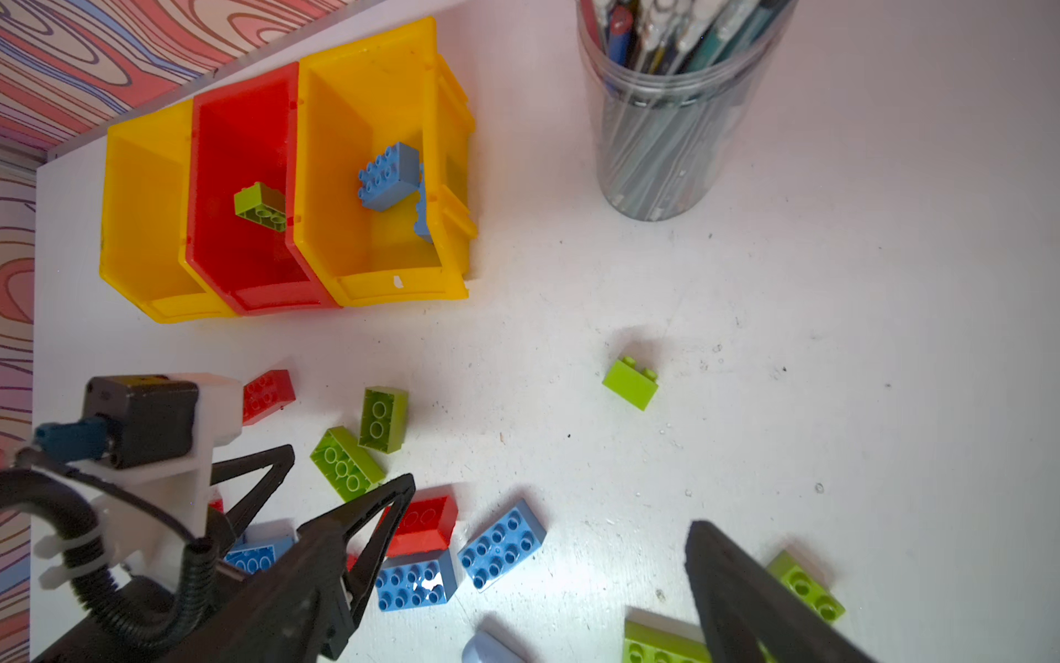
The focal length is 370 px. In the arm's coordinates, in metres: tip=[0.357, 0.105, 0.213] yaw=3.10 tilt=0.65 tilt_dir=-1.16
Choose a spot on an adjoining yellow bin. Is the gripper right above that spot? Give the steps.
Adjoining yellow bin: pixel (338, 173)
Where the gripper would land: (588, 429)
Gap right in the picture ≈ -0.196 m
Gap up in the picture ≈ 0.199 m
Picture right, in the arm's axes = (cos(yaw), sin(yaw)) = (cos(3.10), sin(3.10)) = (-0.999, 0.042)
Picture up, in the arm's axes = (-sin(yaw), cos(yaw)) = (-0.042, -0.999)
Move = gap right * picture right + gap up * picture up = -0.196 * (-0.999, 0.042) + 0.199 * (-0.042, -0.999) = (0.187, -0.207) m
New position = tip + move = (0.357, 0.105) + (0.187, -0.207) = (0.544, -0.102) m
Length of the move = sqrt(0.187^2 + (-0.207)^2) = 0.279 m
Lined up (within 0.02 m)? 0.279 >= 0.02, so no
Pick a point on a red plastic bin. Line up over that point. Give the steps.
Red plastic bin: pixel (229, 270)
Where the gripper would land: (588, 429)
Gap right in the picture ≈ -0.318 m
Gap up in the picture ≈ 0.131 m
Picture right, in the arm's axes = (cos(yaw), sin(yaw)) = (cos(3.10), sin(3.10)) = (-0.999, 0.042)
Picture up, in the arm's axes = (-sin(yaw), cos(yaw)) = (-0.042, -0.999)
Move = gap right * picture right + gap up * picture up = -0.318 * (-0.999, 0.042) + 0.131 * (-0.042, -0.999) = (0.312, -0.144) m
New position = tip + move = (0.357, 0.105) + (0.312, -0.144) = (0.669, -0.039) m
Length of the move = sqrt(0.312^2 + (-0.144)^2) = 0.344 m
Lined up before the move (within 0.02 m)? 0.344 >= 0.02, so no
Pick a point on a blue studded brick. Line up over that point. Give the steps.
Blue studded brick: pixel (386, 174)
Where the gripper would land: (588, 429)
Gap right in the picture ≈ -0.148 m
Gap up in the picture ≈ 0.189 m
Picture right, in the arm's axes = (cos(yaw), sin(yaw)) = (cos(3.10), sin(3.10)) = (-0.999, 0.042)
Picture up, in the arm's axes = (-sin(yaw), cos(yaw)) = (-0.042, -0.999)
Move = gap right * picture right + gap up * picture up = -0.148 * (-0.999, 0.042) + 0.189 * (-0.042, -0.999) = (0.140, -0.195) m
New position = tip + move = (0.357, 0.105) + (0.140, -0.195) = (0.497, -0.090) m
Length of the move = sqrt(0.140^2 + (-0.195)^2) = 0.240 m
Lined up before the move (within 0.02 m)? 0.240 >= 0.02, so no
